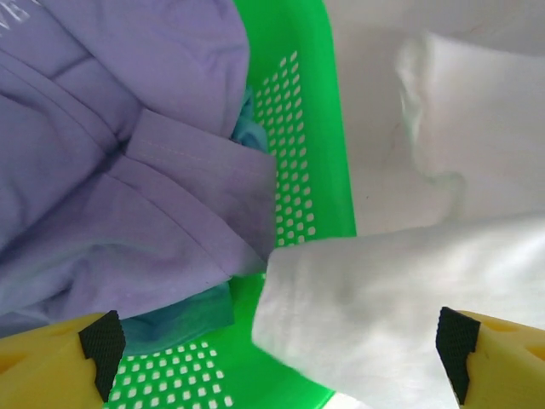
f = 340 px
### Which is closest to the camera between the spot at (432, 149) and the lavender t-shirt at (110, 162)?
lavender t-shirt at (110, 162)

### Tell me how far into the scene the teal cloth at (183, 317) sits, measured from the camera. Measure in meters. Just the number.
0.208

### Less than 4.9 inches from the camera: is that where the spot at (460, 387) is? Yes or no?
Yes

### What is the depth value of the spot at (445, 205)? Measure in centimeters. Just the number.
30.6

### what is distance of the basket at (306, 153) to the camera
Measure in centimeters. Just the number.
18.8

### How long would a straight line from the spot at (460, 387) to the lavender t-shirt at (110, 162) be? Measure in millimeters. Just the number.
176

